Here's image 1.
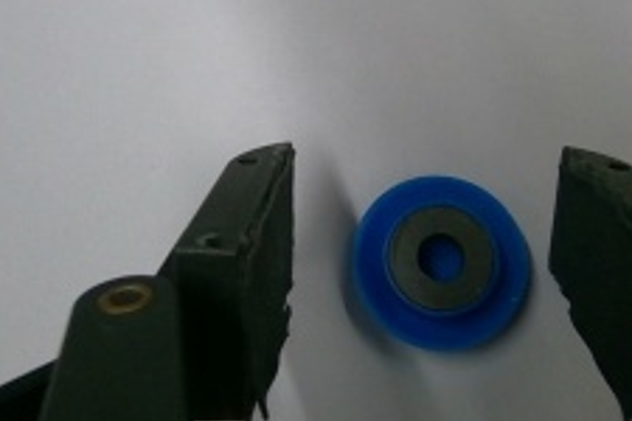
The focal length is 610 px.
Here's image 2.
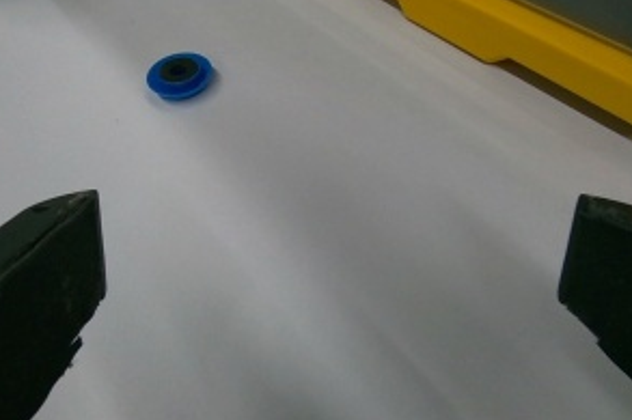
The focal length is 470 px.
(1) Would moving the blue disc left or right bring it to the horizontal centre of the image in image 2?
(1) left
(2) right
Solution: 2
